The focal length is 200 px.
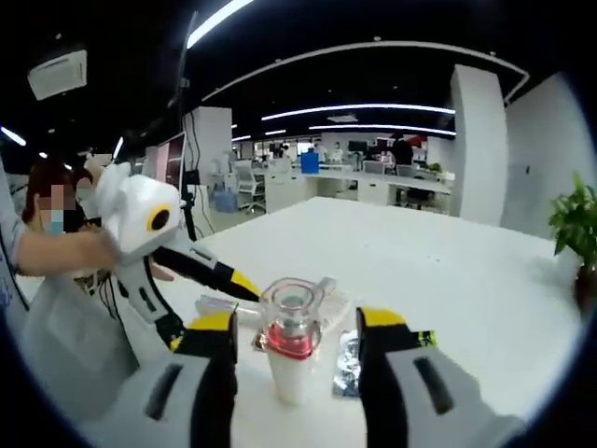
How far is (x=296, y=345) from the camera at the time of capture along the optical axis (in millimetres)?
115

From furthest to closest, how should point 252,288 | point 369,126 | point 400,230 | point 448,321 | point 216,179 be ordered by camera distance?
point 369,126
point 216,179
point 400,230
point 448,321
point 252,288

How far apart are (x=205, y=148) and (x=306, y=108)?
2629 millimetres

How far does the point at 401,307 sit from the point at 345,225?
451mm

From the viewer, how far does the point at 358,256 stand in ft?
1.613

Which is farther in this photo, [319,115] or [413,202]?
[319,115]

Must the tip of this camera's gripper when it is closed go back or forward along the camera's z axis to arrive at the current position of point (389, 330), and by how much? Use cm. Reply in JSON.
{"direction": "back", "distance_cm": 5.1}

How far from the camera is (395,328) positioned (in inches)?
3.05

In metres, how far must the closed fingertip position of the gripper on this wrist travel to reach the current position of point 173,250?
0.147

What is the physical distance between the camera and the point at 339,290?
33.2 centimetres

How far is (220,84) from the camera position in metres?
3.034

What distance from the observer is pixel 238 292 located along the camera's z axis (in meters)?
0.193

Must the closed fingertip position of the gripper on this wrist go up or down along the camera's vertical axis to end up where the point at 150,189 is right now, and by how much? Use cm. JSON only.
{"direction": "up", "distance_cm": 8.3}

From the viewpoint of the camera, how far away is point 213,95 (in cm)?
347.3

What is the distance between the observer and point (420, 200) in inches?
101.69

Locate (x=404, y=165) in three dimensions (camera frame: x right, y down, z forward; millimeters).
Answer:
(1962, -1047, 3081)

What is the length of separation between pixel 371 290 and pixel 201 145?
4551 mm

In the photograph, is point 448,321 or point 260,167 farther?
point 260,167

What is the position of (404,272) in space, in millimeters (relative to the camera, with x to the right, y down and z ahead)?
(253, 115, 401)

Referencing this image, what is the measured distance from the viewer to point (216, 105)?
4.010 metres

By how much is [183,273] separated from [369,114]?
538.0cm

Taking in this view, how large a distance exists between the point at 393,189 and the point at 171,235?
260.2 centimetres

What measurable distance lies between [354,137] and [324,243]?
489.9cm

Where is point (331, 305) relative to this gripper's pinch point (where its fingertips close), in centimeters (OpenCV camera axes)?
(4.4, 7.6, 16.3)

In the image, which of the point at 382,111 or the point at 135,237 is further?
the point at 382,111

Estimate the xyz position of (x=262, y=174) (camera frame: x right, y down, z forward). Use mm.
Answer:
(-574, -828, 3206)

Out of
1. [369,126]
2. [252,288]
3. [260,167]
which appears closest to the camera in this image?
[252,288]
